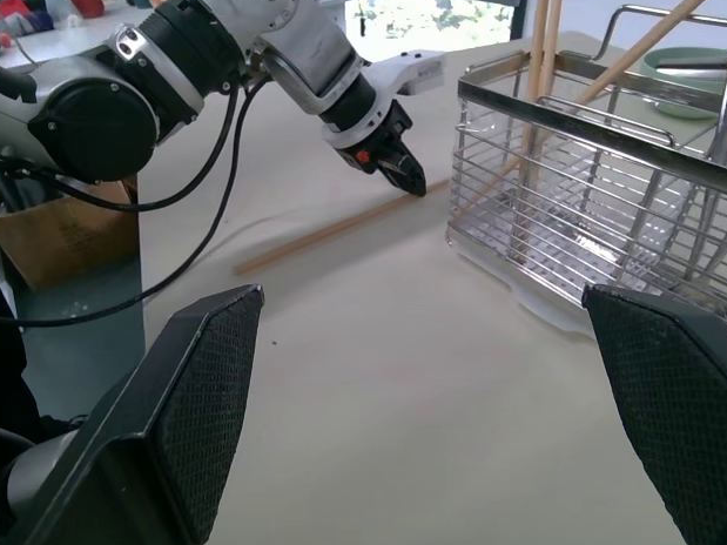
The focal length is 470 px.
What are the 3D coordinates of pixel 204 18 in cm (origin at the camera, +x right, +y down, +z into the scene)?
(-9.8, -15.7, 28.1)

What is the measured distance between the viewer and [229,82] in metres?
0.32

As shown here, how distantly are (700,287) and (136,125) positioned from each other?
1.090 feet

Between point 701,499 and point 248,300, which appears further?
point 248,300

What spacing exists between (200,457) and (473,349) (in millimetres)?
262

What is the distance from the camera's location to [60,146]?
0.26 meters

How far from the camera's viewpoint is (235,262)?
1.271 feet

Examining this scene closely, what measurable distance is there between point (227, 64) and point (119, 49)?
0.06 m

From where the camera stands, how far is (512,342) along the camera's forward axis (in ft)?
1.02

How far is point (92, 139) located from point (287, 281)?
6.50 inches

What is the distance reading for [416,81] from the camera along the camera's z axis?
0.39 meters

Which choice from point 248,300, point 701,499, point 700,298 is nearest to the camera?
point 701,499

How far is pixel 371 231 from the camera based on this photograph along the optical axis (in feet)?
1.36

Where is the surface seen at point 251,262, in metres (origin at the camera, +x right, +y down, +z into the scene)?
(-0.094, -0.008, 0.387)

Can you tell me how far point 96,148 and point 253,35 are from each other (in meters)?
0.12

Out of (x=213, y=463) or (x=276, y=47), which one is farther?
(x=276, y=47)

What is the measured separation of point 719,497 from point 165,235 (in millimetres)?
429

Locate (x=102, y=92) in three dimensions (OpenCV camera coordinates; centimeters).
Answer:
(-14.8, -10.3, 25.8)

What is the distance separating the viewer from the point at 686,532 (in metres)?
0.07

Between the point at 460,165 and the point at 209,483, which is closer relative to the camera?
the point at 209,483

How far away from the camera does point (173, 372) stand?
6.3cm

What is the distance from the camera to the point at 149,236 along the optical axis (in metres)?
0.42

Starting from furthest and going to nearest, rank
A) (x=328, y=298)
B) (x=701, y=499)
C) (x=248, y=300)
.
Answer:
(x=328, y=298)
(x=248, y=300)
(x=701, y=499)
